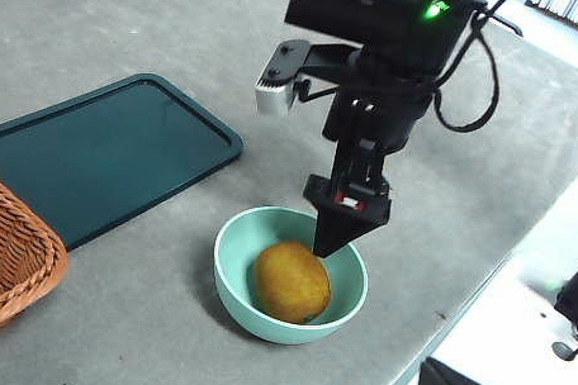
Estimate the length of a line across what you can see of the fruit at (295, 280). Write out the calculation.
True size ≈ 5.7 cm
Opposite edges: (256, 291), (326, 273)
Apparent size = √((326 - 256)² + (291 - 273)²) = 72 px
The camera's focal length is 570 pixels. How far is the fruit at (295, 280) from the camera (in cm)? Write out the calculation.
Distance = focal length × true size / apparent size = 570 × 5.7 / 72 = 45.1 cm
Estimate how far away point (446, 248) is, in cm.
56.2
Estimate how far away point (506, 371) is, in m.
0.477
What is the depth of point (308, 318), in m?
0.447
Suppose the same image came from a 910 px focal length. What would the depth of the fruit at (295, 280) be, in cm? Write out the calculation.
Distance = focal length × true size / apparent size = 910 × 5.7 / 72 = 72.0 cm
